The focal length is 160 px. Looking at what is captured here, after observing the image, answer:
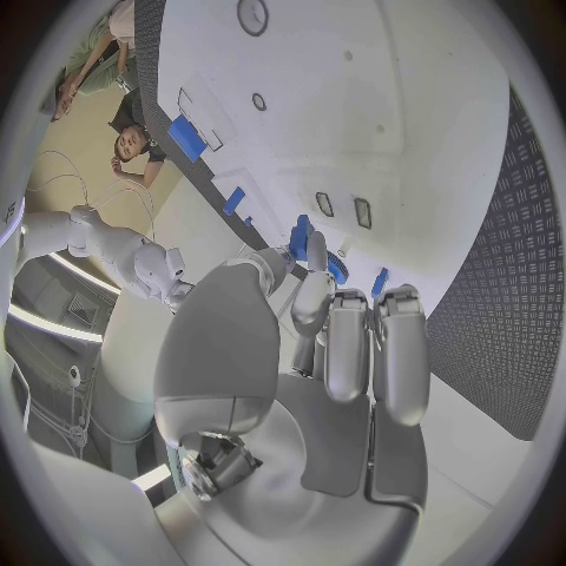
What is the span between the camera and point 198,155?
0.19 m

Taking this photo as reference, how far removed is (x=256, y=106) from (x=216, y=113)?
64 millimetres

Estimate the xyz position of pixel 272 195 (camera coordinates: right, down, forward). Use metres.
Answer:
(-0.018, -0.093, 0.193)

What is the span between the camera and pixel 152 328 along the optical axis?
102.5cm

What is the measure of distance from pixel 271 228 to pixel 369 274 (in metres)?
0.17

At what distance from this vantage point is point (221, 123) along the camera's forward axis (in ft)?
0.40

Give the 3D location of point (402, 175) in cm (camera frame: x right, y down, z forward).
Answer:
(6.6, -5.0, 6.9)

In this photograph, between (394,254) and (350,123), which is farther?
(394,254)

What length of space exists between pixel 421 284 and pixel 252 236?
1.473ft

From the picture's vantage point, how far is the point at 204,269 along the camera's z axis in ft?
4.06

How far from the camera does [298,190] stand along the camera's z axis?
0.14 metres

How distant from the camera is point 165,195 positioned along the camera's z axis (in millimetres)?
984

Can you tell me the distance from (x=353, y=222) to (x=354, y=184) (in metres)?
0.03

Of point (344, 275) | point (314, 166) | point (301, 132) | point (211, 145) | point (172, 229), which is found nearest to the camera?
point (301, 132)

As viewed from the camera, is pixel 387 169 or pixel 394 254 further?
pixel 394 254

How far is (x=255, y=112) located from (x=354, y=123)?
7.9cm

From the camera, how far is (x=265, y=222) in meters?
0.26

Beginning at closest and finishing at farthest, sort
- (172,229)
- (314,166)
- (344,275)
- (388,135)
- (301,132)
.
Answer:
(388,135), (301,132), (314,166), (344,275), (172,229)

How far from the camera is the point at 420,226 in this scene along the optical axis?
83mm

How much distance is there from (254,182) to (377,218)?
16.2 centimetres

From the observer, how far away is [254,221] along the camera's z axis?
29.2cm

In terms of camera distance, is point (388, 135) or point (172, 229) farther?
point (172, 229)

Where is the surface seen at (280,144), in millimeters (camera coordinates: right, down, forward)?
(-6, -89, 108)
